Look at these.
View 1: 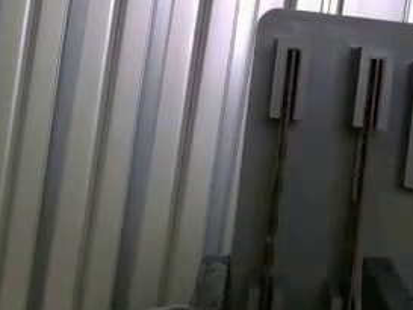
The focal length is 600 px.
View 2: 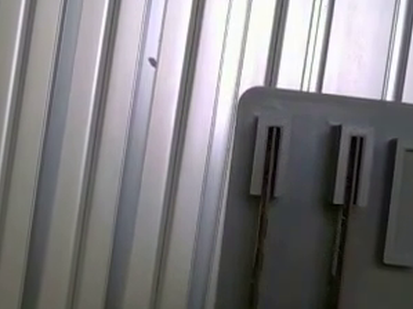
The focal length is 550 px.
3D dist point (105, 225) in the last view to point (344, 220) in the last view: 112 millimetres
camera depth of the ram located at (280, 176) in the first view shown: 270 millimetres
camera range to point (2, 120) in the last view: 266 millimetres
